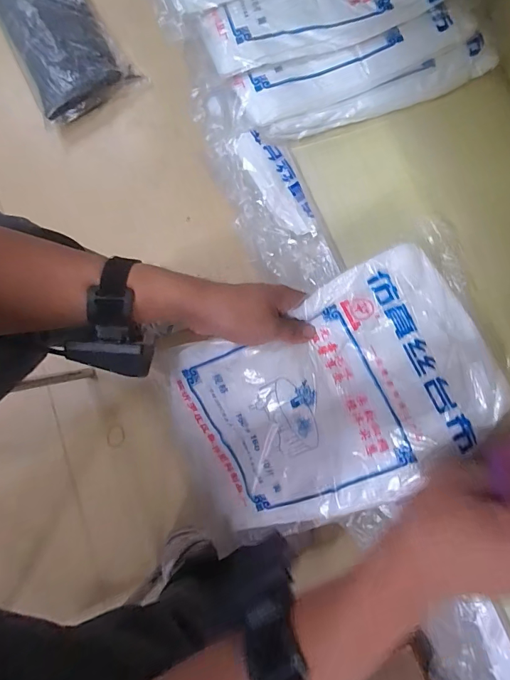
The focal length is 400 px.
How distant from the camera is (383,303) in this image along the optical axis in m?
0.386

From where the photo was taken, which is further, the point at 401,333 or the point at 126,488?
the point at 126,488

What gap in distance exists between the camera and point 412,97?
43.0 cm

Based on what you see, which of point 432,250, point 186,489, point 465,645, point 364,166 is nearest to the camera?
point 432,250

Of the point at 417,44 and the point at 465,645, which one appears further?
the point at 465,645

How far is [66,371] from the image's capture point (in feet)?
2.815

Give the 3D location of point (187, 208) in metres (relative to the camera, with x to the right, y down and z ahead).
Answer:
(-0.156, -0.310, 0.932)

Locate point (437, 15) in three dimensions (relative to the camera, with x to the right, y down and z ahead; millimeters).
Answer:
(208, -371, 394)

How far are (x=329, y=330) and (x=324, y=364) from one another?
37 millimetres

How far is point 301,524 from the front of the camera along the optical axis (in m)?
0.468

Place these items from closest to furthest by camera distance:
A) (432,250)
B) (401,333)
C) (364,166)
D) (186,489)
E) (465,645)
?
(432,250) → (401,333) → (364,166) → (465,645) → (186,489)

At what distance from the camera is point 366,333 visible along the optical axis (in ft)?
1.309

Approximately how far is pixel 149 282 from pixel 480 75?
45.7cm

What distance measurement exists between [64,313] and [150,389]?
618mm

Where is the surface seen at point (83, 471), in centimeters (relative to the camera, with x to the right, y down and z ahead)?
(-35.1, 26.7, 93.8)

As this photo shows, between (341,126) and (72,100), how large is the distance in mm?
784

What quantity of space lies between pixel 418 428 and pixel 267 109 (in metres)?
0.371

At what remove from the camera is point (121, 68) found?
0.929m

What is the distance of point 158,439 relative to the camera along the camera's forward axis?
0.961 metres

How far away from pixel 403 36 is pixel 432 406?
413 millimetres

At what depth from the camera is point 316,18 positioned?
0.404 meters

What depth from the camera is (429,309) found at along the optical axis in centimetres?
37.6

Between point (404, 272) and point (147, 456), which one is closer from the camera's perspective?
point (404, 272)
